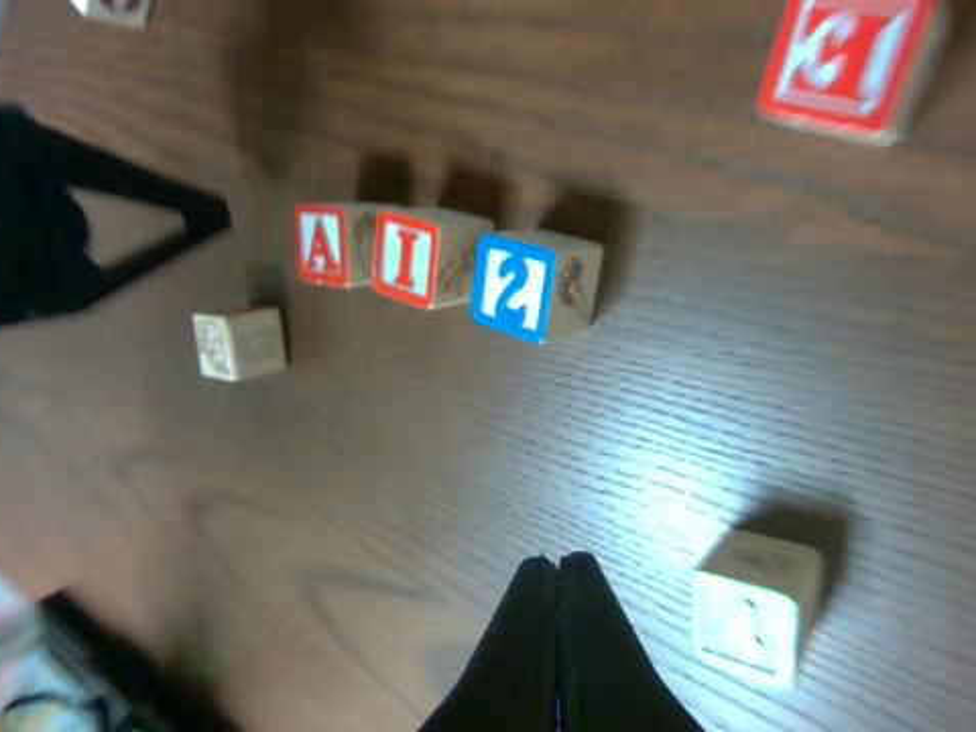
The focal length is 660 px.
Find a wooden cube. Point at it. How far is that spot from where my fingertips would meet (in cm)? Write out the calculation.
Where the fingertips would meet: at (547, 605), depth ≈ 9.5 cm
Wooden cube: at (240, 338), depth ≈ 30.5 cm
Ahead = object depth - fingertip depth = 30.5 - 9.5 = 21.0 cm
Right of the fingertips ≈ -14.3 cm
Down from the fingertips ≈ -4.6 cm
Distance = √(ahead² + right² + down²) = √(21.0² + (-14.3)² + (-4.6)²) = 25.8 cm
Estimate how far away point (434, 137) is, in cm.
25.0
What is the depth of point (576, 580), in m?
0.084
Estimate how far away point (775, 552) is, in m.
0.198
